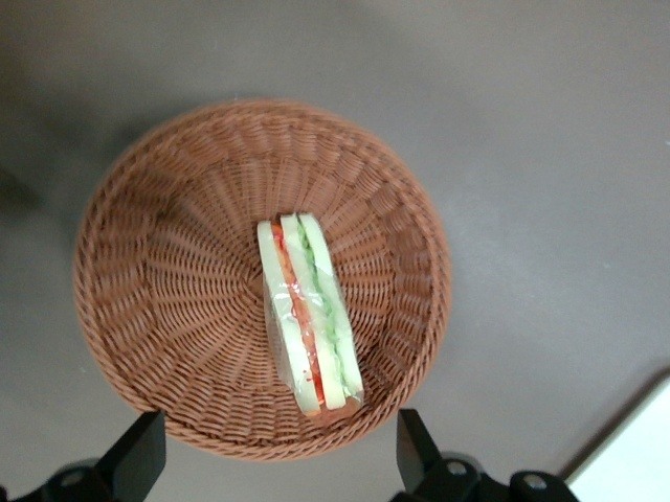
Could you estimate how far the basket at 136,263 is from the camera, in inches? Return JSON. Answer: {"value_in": 13.4}
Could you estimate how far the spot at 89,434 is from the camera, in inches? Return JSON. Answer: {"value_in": 15.5}
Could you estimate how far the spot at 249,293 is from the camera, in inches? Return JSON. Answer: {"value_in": 13.8}
